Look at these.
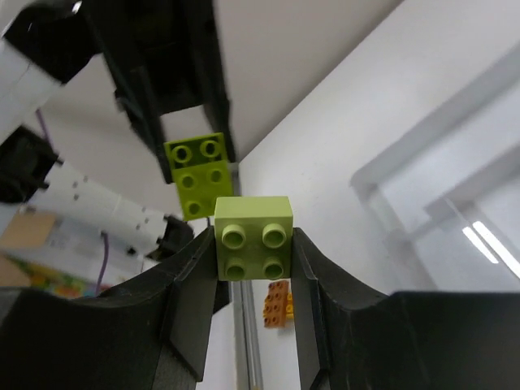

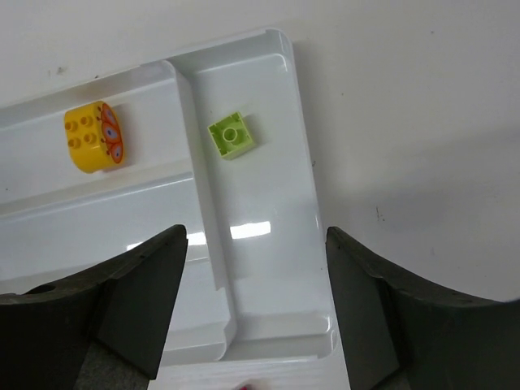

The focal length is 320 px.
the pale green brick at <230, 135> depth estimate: 28.8 cm
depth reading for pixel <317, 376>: 28.2 cm
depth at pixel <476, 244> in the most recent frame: 26.6 cm
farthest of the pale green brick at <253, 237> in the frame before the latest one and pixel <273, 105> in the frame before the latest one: pixel <273, 105> in the frame before the latest one
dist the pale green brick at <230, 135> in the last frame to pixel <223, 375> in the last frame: 22.3 cm
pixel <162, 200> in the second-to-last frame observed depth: 87.8 cm
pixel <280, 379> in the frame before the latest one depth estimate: 41.0 cm
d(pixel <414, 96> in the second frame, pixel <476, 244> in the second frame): 13.7 cm
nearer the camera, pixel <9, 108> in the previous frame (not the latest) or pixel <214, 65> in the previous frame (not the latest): pixel <214, 65> in the previous frame (not the latest)
